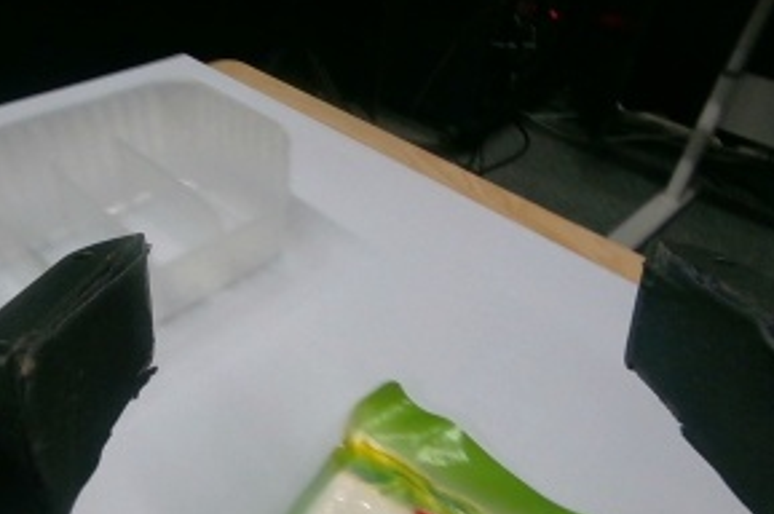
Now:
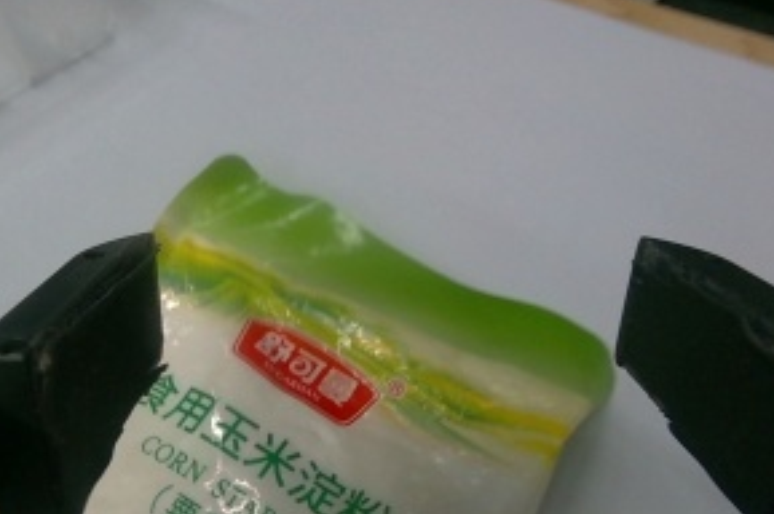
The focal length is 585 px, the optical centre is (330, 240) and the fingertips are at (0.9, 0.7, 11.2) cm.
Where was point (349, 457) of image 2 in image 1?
out of view
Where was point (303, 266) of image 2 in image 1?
[444, 472]
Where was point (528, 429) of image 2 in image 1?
out of view
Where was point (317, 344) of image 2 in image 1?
out of view
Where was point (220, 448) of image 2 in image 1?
out of view
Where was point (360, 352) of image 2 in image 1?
out of view
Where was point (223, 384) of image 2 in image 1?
out of view
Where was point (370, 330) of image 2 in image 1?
out of view
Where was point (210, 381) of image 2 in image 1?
out of view
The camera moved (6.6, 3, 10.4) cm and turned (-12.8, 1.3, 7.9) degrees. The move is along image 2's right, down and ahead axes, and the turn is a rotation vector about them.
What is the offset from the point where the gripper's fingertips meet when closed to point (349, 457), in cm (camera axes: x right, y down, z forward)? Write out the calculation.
Match in image 1: out of view, so can't triangulate
Estimated depth ≈ 13.7 cm
Right of the camera = (x - centre x) × depth / focal length = (349 - 330) × 13.7 / 585 = 0.4 cm
Down from the camera = (y - centre y) × depth / focal length = (457 - 240) × 13.7 / 585 = 5.1 cm
From the fingertips = (right, down, depth) - fingertips = (0.4, 5.1, 13.7) - (0.9, 0.7, 11.2) = (-0.5, 4.4, 2.5) cm
Between the fingers? no
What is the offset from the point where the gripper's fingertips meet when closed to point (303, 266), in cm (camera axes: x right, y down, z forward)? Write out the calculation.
Match in image 1: (444, 472)
Lens distortion: small
With the camera's turn undone = (444, 472) rotated by (12.8, -1.3, -7.9) degrees = (444, 315)
Parallax in x = 444 - 303 = 141 px
Pixels from centre = 444 - 330 = 114 px
Depth = (focal length × move right - pixels from centre × move ahead) / parallax = (585 × 6.6 - 114 × 10.4) / 141 = (3861 - 1185.6) / 141 = 2675.4 / 141 = 19.0 cm
Right of the camera = (x - centre x) × depth / focal length = (303 - 330) × 19.0 / 585 = -0.9 cm
Down from the camera = (y - centre y) × depth / focal length = (266 - 240) × 19.0 / 585 = 0.8 cm
From the fingertips = (right, down, depth) - fingertips = (-0.9, 0.8, 19.0) - (0.9, 0.7, 11.2) = (-1.8, 0.1, 7.8) cm
Between the fingers? no
